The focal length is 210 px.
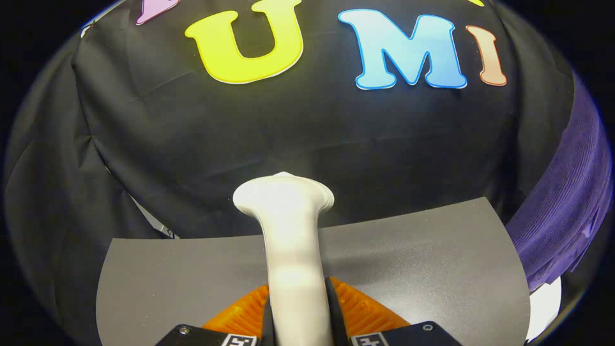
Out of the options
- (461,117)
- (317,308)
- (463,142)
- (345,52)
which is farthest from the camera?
(463,142)

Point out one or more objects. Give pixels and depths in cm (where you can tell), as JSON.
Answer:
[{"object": "grey desk", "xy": [433, 259], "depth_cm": 14.7}, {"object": "white plastic garment steamer", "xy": [294, 278], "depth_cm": 11.1}, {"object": "purple ribbed garment", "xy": [567, 208]}]

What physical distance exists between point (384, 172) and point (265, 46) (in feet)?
1.94

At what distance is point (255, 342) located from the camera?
0.06m

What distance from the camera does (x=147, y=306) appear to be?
130 millimetres

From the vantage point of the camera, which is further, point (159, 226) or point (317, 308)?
point (159, 226)

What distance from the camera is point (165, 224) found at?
0.66m

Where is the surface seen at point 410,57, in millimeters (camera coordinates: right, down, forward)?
(288, -388, 456)

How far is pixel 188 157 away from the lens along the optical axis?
574 mm

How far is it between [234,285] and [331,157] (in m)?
0.56

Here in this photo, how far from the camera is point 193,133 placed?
544 mm

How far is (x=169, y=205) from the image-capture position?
2.052 feet

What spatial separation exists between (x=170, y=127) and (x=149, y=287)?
20.29 inches

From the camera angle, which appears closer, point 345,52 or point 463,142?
point 345,52

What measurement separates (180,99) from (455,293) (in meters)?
0.70

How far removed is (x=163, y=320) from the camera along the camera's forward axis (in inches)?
4.67

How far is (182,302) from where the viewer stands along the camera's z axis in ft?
0.45

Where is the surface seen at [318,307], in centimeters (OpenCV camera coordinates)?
(0.7, 8.4, 9.2)
